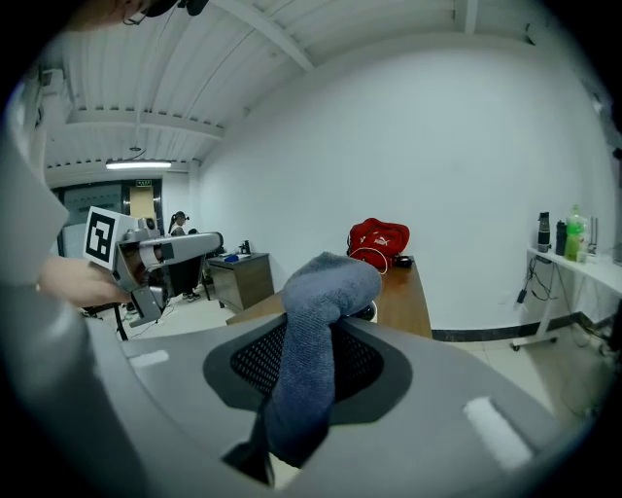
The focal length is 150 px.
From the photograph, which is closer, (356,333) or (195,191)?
(356,333)

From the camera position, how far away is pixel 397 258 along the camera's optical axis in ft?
2.726

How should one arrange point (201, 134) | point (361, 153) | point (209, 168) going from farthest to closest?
point (209, 168)
point (201, 134)
point (361, 153)

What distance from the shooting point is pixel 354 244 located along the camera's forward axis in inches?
37.84

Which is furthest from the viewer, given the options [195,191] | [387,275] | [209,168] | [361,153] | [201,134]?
[195,191]

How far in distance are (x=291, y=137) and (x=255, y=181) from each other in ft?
2.293

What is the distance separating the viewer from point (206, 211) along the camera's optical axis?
2.628 m

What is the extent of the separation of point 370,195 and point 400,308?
0.865 m

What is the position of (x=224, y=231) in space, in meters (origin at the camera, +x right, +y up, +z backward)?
(-1.500, 0.210, -2.292)

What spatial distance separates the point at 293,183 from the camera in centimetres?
139.8

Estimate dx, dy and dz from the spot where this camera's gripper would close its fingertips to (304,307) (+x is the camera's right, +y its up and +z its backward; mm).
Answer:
(3, 17, 26)

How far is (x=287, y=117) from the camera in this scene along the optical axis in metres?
1.294

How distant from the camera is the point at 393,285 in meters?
0.578

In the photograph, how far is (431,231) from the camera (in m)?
0.850

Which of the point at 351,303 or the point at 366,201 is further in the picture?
the point at 366,201

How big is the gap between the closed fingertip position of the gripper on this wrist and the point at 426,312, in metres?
0.456

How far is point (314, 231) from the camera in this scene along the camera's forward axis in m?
1.361

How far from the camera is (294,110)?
1231 mm

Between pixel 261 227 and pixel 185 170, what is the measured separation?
9.901 feet

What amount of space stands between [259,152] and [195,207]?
2.383 metres

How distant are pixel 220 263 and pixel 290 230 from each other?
0.921m

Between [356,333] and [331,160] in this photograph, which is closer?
[356,333]

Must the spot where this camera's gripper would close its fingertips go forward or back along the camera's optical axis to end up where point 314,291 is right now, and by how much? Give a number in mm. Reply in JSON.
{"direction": "back", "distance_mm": 19}

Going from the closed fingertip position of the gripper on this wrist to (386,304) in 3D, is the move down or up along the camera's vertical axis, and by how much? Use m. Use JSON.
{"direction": "down", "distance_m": 0.153}

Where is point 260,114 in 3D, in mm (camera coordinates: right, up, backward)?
(-666, 1695, -1494)

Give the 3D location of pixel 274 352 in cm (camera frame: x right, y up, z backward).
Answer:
(-2.2, -6.5, -7.5)

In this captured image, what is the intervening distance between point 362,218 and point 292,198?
28.72 inches
